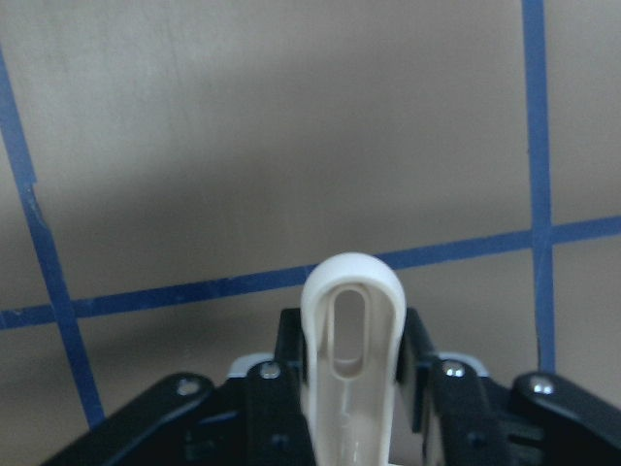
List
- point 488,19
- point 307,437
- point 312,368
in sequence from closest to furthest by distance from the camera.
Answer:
1. point 307,437
2. point 312,368
3. point 488,19

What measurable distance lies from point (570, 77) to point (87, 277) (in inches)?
10.15

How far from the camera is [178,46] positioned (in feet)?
0.67

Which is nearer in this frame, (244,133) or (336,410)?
(336,410)

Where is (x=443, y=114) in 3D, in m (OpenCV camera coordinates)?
(0.062, -0.057, 0.216)

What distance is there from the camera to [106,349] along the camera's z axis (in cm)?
23.7

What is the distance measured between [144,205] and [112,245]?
0.03 m

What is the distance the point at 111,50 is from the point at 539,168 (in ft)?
0.70

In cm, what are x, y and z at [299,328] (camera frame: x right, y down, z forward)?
(-0.5, 3.0, 14.0)

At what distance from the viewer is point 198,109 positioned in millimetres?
211

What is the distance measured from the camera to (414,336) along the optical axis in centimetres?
13.3

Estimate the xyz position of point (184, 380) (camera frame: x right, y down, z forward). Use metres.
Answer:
(-0.030, 0.034, 0.104)

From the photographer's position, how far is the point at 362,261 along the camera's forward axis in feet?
0.47

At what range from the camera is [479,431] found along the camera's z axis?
84 millimetres

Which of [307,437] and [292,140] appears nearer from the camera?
[307,437]

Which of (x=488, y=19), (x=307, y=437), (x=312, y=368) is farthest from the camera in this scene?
(x=488, y=19)

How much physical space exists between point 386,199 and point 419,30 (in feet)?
0.26

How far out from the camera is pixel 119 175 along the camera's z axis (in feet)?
0.71

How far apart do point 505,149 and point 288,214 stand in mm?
111

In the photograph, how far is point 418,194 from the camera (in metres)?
0.22

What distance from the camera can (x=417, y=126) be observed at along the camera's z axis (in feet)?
0.71

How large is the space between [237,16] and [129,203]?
0.10m

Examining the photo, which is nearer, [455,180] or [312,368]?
[312,368]
